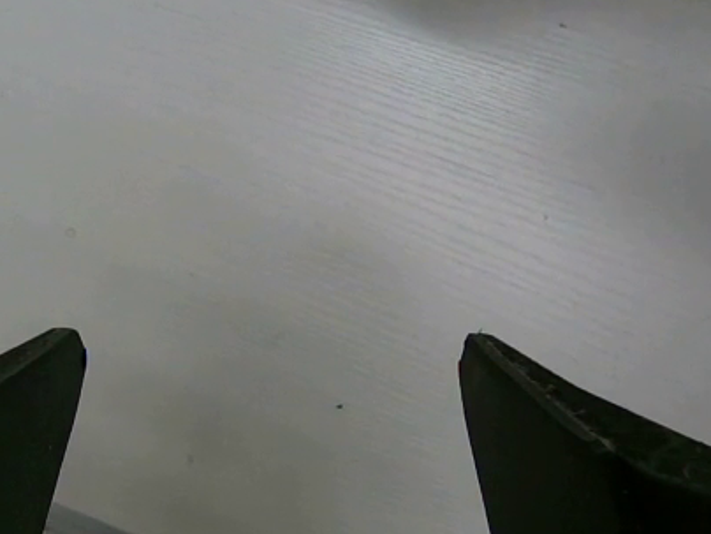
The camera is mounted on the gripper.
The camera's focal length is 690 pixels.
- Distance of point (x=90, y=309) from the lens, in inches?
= 12.5
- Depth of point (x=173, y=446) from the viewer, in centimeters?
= 32.1
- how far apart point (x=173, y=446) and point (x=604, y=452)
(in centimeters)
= 27.0
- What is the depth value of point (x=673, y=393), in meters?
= 0.325
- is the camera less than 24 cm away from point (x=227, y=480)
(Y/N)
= N
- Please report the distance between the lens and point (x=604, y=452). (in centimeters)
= 8.6
